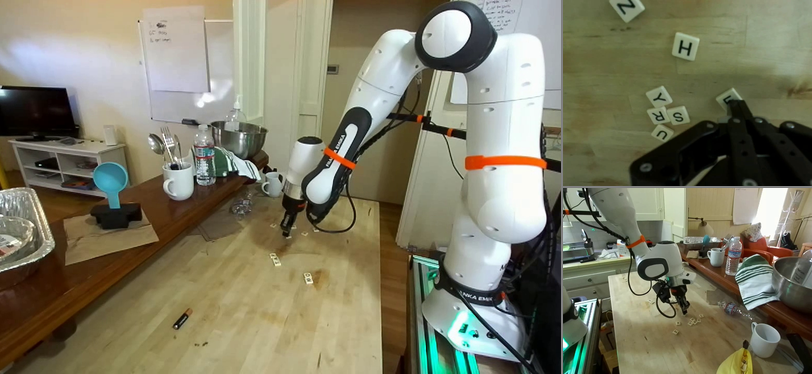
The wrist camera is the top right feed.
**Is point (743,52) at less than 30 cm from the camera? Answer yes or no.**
Yes.

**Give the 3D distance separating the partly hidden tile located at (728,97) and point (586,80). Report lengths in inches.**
About 5 in apart.

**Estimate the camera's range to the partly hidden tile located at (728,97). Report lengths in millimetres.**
Maybe 171 mm.

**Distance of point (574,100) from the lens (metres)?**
Roughly 0.20 m.

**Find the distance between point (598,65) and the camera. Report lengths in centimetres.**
I'd estimate 18 cm.

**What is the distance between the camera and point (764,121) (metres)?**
It's roughly 0.12 m from the lens.

